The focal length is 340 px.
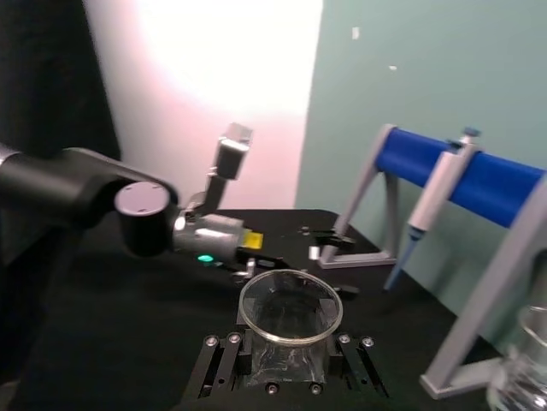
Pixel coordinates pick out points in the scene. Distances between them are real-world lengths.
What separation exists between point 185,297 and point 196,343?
0.313ft

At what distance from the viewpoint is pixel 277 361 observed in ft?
0.475

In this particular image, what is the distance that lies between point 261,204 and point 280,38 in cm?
52.8

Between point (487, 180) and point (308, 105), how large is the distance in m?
0.760

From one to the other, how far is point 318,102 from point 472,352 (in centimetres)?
76.5

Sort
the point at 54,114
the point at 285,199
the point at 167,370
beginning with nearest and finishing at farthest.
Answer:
the point at 167,370 < the point at 54,114 < the point at 285,199

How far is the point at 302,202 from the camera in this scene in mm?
1139

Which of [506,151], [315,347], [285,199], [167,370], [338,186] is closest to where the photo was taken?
[315,347]

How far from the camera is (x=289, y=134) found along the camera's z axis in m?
1.104

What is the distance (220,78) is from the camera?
98.3 cm

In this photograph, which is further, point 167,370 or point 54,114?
point 54,114

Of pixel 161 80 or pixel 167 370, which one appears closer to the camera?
pixel 167 370

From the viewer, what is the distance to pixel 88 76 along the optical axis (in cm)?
70.3

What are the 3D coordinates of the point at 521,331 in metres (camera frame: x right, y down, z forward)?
(0.260, 0.131, 0.346)

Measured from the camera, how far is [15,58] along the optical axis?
0.598m

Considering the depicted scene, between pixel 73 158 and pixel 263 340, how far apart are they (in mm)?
368

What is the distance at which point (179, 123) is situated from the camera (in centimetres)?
100.7

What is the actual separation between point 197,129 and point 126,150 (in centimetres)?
21.9

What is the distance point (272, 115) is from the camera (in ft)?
3.491

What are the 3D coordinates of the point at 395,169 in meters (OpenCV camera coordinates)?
(0.195, -0.058, 0.530)

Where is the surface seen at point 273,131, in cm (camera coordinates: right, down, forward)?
(0.6, -23.9, 108.7)

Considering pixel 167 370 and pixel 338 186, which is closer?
pixel 167 370

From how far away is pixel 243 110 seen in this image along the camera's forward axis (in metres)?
1.037
